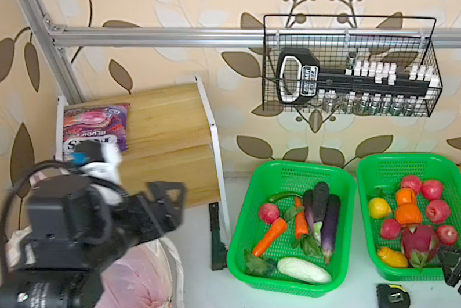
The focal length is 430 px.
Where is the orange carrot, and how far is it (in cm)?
(279, 226), 106.5 cm
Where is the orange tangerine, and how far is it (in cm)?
(407, 214), 105.7 cm
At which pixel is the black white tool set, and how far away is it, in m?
(299, 78), 0.849 m
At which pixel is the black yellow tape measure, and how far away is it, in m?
(392, 299), 0.948 m
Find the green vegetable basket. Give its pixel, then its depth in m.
(260, 181), 1.129 m
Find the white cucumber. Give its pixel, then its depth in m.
(296, 267), 0.979 m
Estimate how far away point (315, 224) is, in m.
1.06
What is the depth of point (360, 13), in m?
0.91
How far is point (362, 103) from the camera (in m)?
0.89
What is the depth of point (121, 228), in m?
0.52
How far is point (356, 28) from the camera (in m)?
0.93
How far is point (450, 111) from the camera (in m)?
1.08
